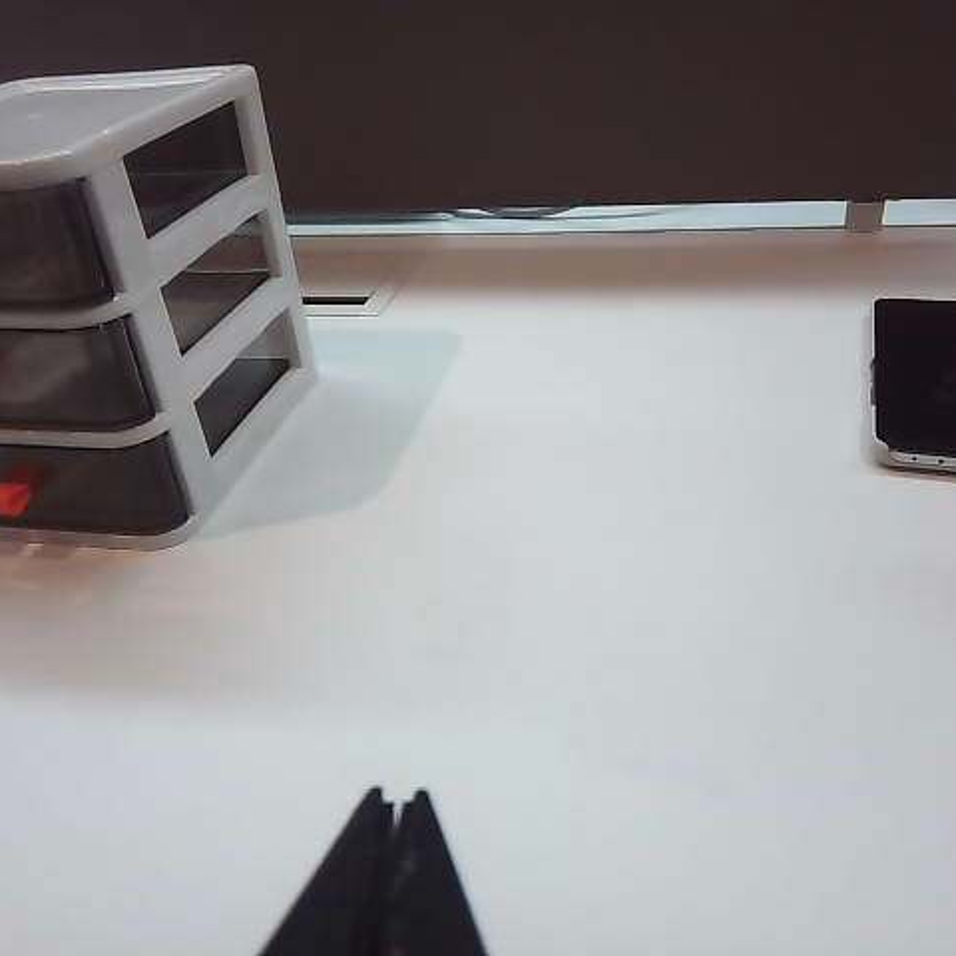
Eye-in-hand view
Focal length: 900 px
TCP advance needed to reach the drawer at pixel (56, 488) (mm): 249
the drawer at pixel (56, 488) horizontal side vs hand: left
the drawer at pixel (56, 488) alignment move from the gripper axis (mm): 172 to the left, then 118 down
